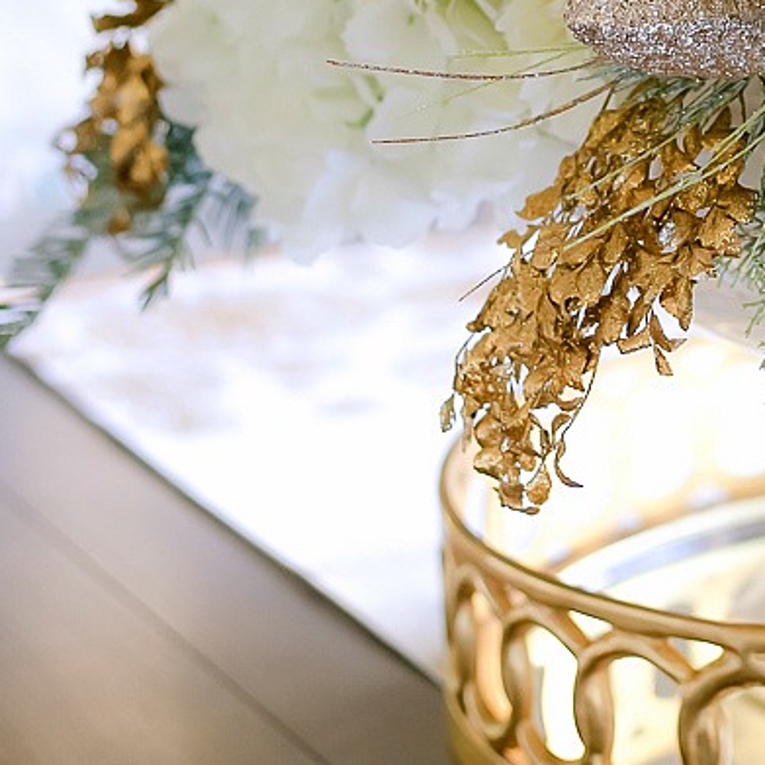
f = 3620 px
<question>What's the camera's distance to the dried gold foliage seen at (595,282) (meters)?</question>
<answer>Roughly 0.897 m</answer>
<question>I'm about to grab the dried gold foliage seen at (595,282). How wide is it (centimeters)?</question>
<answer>Roughly 5.0 cm</answer>
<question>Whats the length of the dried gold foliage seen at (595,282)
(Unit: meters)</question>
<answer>Roughly 0.109 m</answer>
